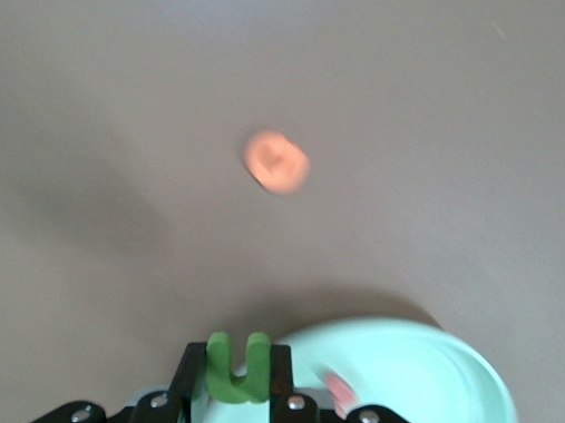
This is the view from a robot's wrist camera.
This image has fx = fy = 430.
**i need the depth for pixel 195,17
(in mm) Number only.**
196

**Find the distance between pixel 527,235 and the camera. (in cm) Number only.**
25.8

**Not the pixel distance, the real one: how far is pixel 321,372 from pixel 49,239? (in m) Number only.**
0.167

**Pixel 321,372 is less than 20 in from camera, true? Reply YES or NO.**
YES

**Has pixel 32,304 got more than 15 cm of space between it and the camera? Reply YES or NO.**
YES

